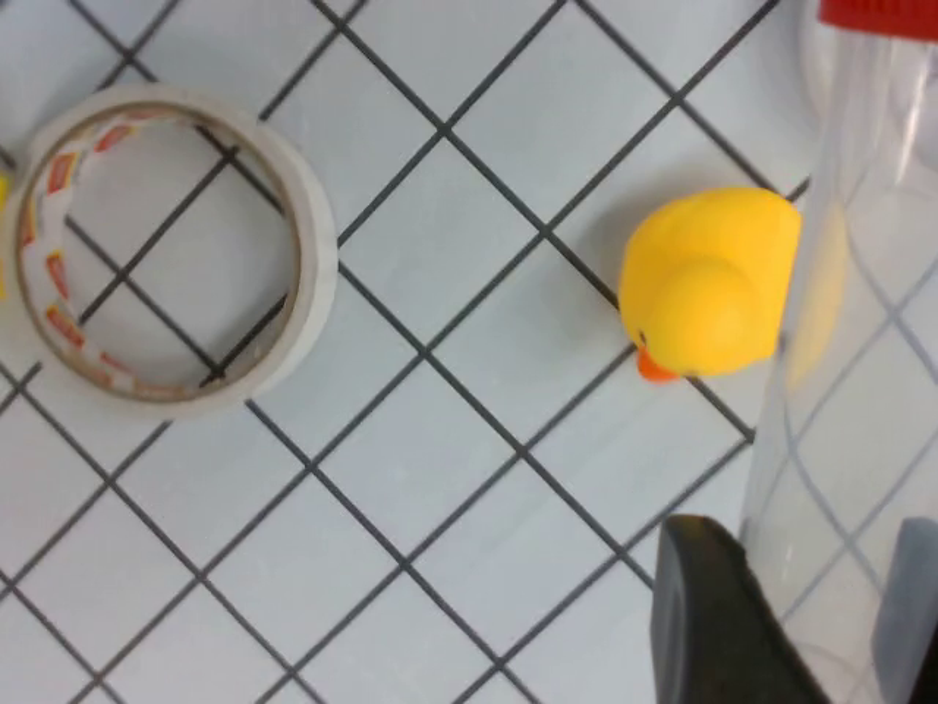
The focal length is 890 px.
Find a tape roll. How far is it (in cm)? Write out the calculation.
Location: (69, 147)
Opposite edges: (10, 193), (326, 319)
Size in the image = sqrt((326 - 10)^2 + (319 - 193)^2) = 340 px
Actual size ≈ 9.4 cm
Depth = focal length * actual size / size in the image = 890 * 9.4 / 340 = 24.6 cm
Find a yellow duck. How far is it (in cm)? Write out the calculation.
Location: (711, 257)
Opposite edges: (709, 191), (709, 374)
Size in the image = 374 - 191 = 183 px
Actual size ≈ 4.6 cm
Depth = focal length * actual size / size in the image = 890 * 4.6 / 183 = 22.4 cm
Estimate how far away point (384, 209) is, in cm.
25.4
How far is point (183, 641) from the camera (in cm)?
27.0
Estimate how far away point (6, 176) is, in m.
0.254
